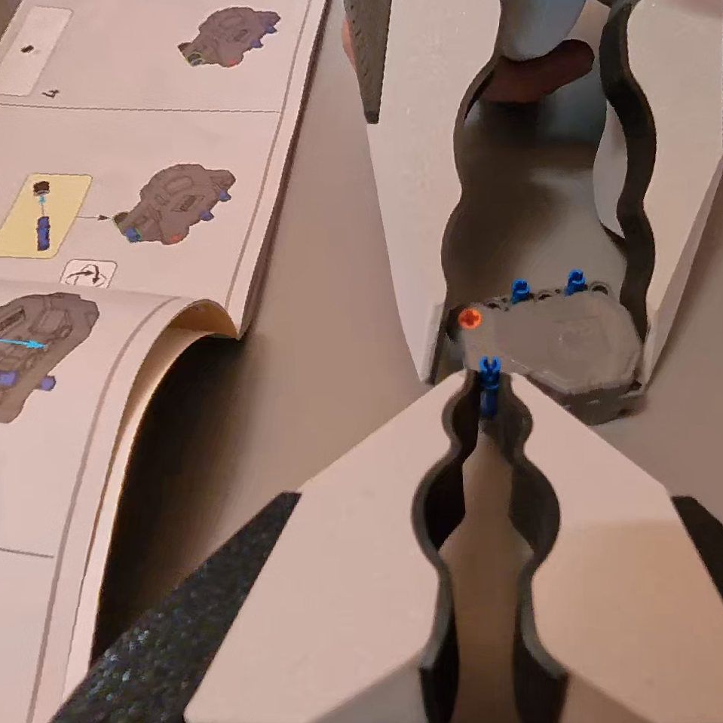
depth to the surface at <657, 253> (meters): 0.151
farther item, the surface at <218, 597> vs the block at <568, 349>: block at <568, 349>
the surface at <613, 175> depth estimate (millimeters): 186
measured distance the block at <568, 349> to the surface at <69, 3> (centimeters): 27.2
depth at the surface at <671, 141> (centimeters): 14.8
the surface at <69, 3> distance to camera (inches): 12.2
